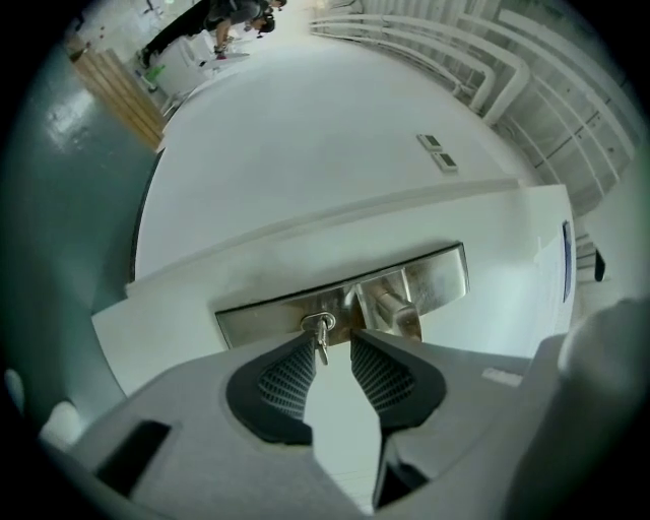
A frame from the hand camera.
(1) what depth is the steel lock plate at (345,297) at
(Unit: centimeters)
Solution: It's about 14.5 cm away.
(2) Tell me how far into the scene point (433,273) sits, measured from the camera. (Unit: centimeters)
Solution: Close to 15.3 cm.
(3) Kindly provide the distance between point (322,397) and point (229,335). (Unit: centimeters)
Solution: They're about 14.3 cm apart.
(4) Is the gap between the camera and point (322,397) smaller than 30 cm? True or false?
Solution: true
(5) distance camera point (345,311)
(Unit: centimeters)
Solution: About 14.6 cm from the camera.
